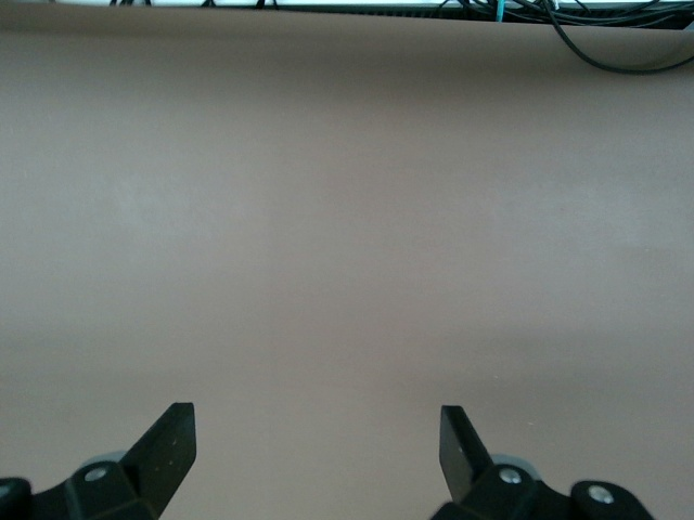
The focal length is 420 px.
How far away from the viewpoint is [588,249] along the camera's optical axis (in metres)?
0.554

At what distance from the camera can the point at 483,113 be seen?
55.1 centimetres

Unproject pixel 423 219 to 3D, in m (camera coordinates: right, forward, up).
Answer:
(0.097, 0.552, 0.056)

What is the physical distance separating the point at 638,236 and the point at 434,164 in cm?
28.9

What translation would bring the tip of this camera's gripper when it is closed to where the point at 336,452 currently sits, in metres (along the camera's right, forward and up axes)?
(-0.007, 0.388, -0.192)

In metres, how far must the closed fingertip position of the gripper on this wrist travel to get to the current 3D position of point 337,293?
0.388

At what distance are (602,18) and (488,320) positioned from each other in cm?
42.4

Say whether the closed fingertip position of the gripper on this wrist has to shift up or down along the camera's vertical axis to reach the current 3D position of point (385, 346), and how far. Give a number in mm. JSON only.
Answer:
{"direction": "down", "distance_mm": 51}

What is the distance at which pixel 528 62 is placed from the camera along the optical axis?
0.550 meters

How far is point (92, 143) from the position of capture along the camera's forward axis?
0.547m

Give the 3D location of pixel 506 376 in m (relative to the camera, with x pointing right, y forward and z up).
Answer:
(0.208, 0.554, -0.152)

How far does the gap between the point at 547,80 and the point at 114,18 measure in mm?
576

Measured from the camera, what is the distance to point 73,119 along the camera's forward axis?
1.793 feet

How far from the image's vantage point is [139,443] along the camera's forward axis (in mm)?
122

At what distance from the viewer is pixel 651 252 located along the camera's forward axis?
55.4 centimetres

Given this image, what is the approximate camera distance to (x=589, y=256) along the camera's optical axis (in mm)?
554

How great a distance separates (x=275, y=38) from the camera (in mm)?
548

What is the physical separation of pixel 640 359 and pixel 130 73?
0.775m

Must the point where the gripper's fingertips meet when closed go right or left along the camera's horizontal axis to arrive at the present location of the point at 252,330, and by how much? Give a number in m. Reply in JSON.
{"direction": "left", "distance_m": 0.117}

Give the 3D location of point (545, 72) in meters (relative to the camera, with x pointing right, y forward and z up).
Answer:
(0.260, 0.551, 0.251)

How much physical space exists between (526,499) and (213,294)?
50.5 centimetres

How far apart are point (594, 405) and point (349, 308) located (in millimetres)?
352
